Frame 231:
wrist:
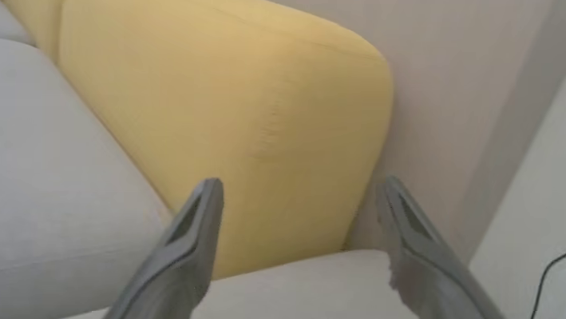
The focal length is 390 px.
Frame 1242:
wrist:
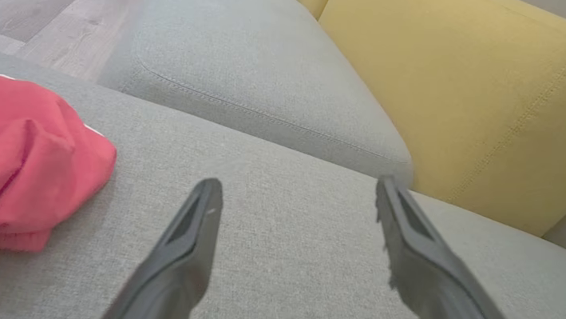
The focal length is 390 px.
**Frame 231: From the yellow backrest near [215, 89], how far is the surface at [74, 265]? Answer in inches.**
11.9 inches

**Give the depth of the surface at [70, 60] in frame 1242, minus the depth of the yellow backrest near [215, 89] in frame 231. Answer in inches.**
20.7 inches

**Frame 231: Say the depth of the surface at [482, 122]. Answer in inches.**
24.1 inches

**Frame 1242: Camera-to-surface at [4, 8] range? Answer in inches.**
46.6 inches

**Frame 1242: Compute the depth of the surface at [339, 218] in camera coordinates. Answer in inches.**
14.3 inches

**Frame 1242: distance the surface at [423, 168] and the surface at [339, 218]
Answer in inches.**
18.8 inches

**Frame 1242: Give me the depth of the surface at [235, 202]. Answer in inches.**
12.4 inches

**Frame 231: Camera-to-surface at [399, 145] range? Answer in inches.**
28.6 inches

